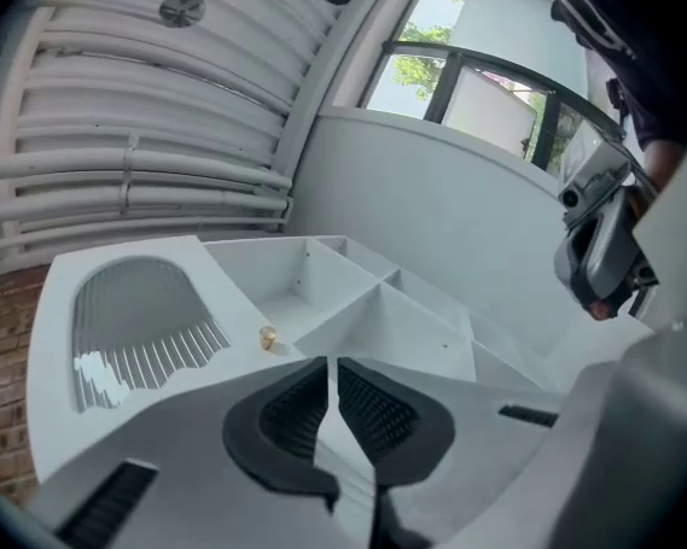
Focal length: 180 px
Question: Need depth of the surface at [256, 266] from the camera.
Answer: approx. 20.8 inches

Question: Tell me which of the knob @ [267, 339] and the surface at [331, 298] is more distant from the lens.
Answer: the surface at [331, 298]

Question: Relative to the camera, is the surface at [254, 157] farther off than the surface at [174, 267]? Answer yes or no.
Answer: yes

